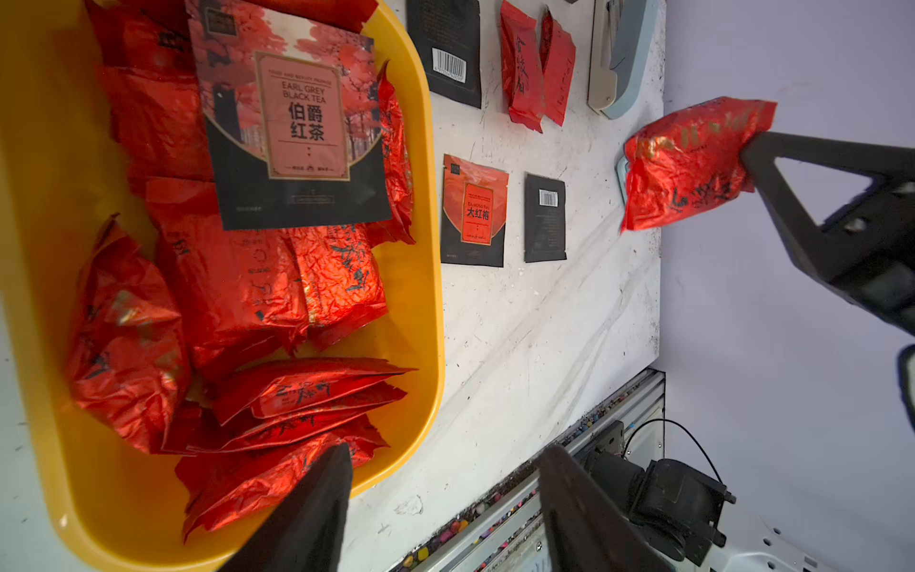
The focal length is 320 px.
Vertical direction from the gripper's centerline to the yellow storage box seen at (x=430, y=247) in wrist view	up
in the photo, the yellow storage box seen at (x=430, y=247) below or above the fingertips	above
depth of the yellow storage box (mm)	196
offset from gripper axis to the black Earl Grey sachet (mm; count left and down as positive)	74, -80
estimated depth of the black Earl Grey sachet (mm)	150
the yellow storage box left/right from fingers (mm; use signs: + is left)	12
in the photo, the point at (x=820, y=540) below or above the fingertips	below
